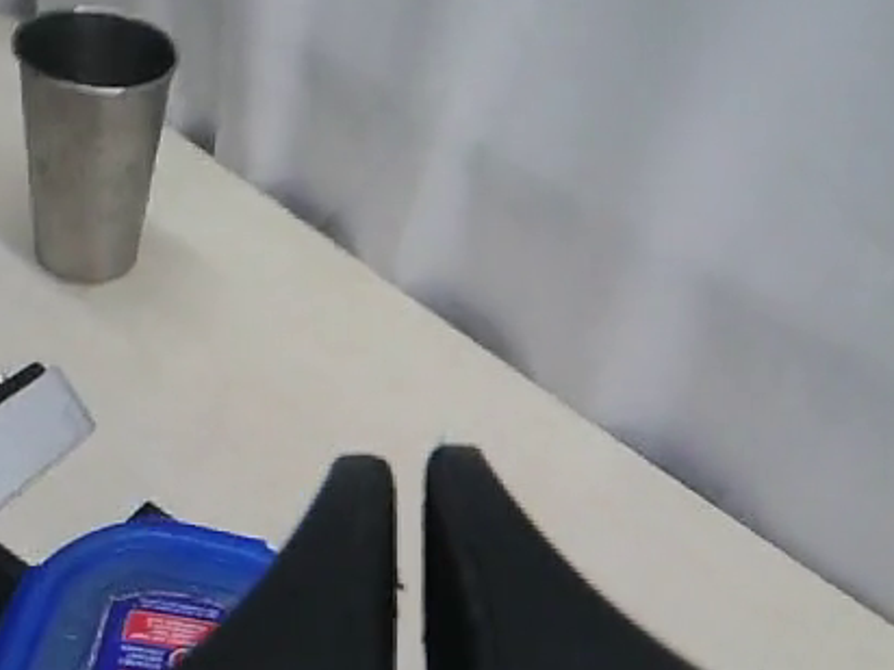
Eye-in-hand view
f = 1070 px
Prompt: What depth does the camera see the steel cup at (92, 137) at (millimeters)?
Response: approx. 626 millimeters

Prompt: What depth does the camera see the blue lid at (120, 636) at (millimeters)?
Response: approx. 297 millimeters

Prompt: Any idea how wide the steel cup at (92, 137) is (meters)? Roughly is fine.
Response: approx. 0.08 meters

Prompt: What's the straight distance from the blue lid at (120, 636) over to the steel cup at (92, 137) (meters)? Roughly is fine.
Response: approx. 0.39 meters

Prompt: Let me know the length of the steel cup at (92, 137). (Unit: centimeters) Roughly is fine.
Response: approx. 17 centimeters

